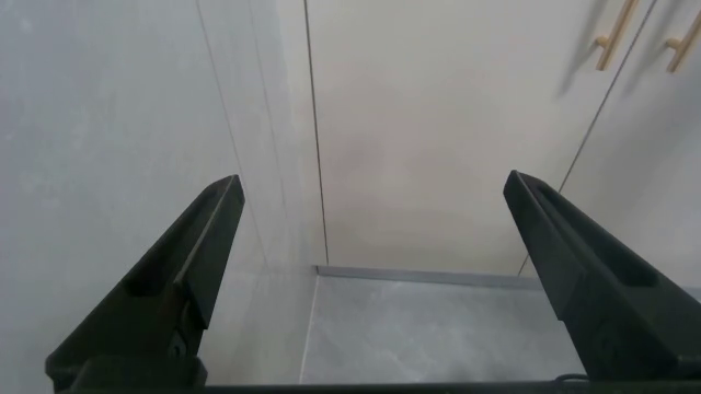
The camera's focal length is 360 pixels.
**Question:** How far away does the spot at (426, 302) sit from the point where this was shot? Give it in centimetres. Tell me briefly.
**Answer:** 80.2 cm or so.

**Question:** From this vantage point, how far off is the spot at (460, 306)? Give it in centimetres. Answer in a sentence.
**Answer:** That's 79.7 cm.

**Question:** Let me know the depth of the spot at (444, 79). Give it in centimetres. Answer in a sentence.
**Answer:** That's 48.6 cm.

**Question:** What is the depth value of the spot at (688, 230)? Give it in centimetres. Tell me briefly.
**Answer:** About 63.4 cm.

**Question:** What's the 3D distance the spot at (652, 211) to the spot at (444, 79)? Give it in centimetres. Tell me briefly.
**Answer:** Best guess: 45.3 cm.

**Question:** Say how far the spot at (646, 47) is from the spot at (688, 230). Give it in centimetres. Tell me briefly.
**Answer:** Roughly 39.4 cm in a straight line.

